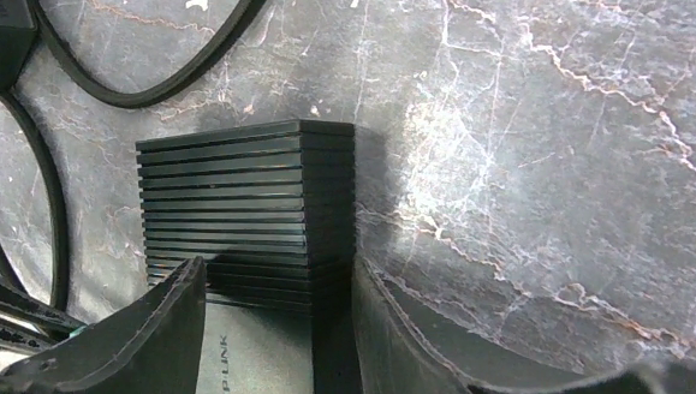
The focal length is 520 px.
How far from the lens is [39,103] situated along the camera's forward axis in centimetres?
23.6

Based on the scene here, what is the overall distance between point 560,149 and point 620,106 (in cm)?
1.5

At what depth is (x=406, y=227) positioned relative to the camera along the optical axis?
0.485ft

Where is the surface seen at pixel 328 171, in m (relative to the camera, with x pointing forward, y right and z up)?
(0.143, -0.006, 0.007)

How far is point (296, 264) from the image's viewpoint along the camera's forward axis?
136 millimetres

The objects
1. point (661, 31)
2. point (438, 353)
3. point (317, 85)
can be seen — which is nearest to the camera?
point (438, 353)

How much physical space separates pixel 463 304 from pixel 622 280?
3.7 cm

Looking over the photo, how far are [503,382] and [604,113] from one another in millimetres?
81

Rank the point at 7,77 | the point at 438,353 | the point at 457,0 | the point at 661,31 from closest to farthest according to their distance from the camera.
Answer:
the point at 438,353 → the point at 661,31 → the point at 457,0 → the point at 7,77

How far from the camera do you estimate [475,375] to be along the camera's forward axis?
0.071m

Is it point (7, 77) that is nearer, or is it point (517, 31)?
point (517, 31)

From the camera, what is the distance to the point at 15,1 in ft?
0.730

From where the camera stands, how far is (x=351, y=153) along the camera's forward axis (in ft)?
0.502

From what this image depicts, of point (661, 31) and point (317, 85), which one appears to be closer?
point (661, 31)

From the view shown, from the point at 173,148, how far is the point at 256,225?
0.040 metres

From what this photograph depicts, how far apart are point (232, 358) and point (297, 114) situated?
0.253 ft

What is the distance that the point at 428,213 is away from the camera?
0.145 m

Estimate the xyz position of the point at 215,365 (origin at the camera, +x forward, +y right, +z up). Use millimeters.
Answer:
(152, -40, -51)

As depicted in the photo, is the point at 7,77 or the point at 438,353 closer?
the point at 438,353

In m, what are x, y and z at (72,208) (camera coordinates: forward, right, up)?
(0.226, -0.127, -0.005)

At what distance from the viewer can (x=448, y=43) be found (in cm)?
14.0

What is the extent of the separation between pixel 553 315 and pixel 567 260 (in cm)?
1.4

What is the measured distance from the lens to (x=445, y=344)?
87mm
